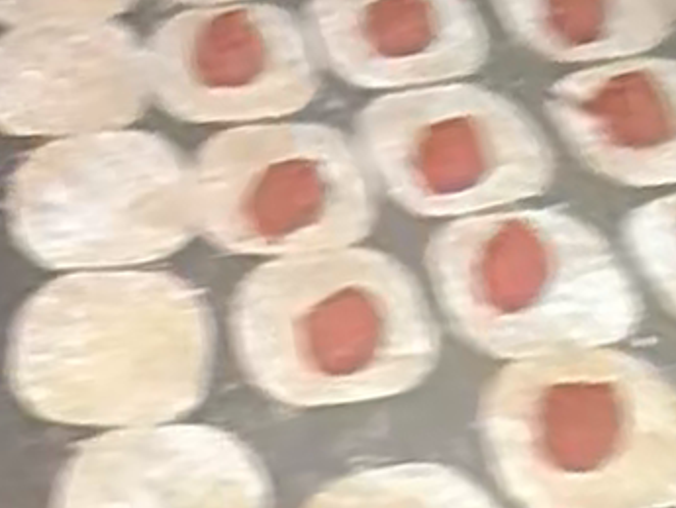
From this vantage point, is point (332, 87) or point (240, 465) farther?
point (332, 87)

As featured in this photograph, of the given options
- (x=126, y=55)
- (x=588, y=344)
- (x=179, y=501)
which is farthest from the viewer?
(x=126, y=55)

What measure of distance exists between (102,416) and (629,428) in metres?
0.213

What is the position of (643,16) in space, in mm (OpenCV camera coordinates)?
(151, -119, 784)

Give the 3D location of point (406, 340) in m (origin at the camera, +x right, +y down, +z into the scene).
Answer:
(0.028, 0.037, 0.658)

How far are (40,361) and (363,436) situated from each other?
0.138 m

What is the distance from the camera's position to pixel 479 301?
2.218 ft

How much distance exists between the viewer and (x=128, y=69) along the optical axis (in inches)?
28.79

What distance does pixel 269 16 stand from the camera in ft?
2.504

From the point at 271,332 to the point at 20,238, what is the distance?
0.396 feet

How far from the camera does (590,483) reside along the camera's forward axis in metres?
0.628

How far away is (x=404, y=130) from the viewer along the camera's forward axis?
0.732 m

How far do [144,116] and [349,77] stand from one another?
0.349ft

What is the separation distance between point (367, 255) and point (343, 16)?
0.151 meters

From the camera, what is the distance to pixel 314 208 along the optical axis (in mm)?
691

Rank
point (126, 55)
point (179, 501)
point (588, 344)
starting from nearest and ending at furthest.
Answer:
1. point (179, 501)
2. point (588, 344)
3. point (126, 55)

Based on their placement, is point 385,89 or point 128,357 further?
point 385,89

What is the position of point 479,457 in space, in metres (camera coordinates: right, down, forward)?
(0.056, 0.082, 0.630)

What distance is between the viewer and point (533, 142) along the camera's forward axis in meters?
0.733

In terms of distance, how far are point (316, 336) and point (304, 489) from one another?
0.071 m

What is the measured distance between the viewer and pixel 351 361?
2.115ft

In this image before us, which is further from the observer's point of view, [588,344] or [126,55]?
[126,55]

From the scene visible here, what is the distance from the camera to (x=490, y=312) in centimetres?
67.3
